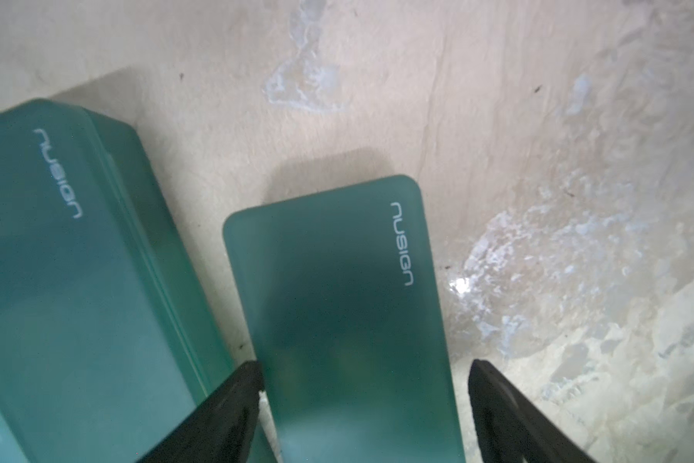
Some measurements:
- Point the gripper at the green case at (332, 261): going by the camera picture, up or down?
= up
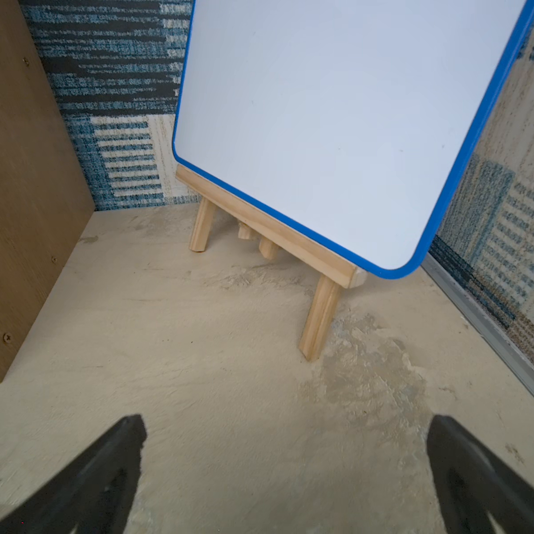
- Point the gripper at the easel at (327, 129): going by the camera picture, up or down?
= up
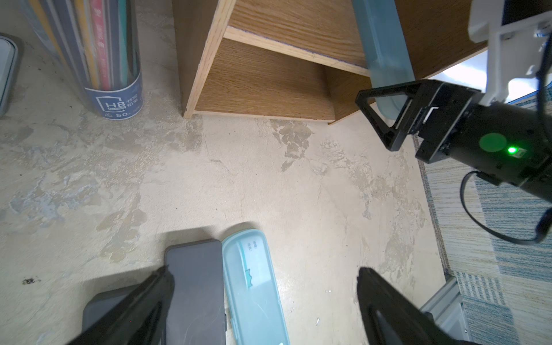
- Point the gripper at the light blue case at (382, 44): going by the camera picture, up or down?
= up
